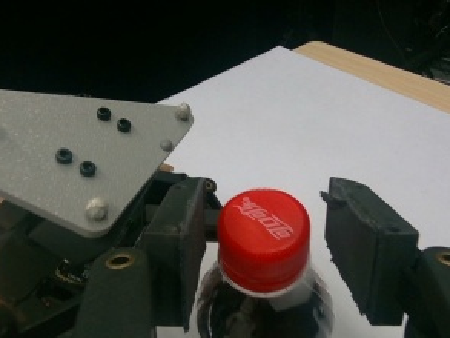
[request] Can you tell me if the red cap near (263, 222) is narrow enough for a gripper that opens to 1 centimeter? Answer yes or no.
[reply] No
[request] Should the red cap near (263, 222) go down or up in the frame in order to reach the bottle near (263, 303)?
[reply] Down
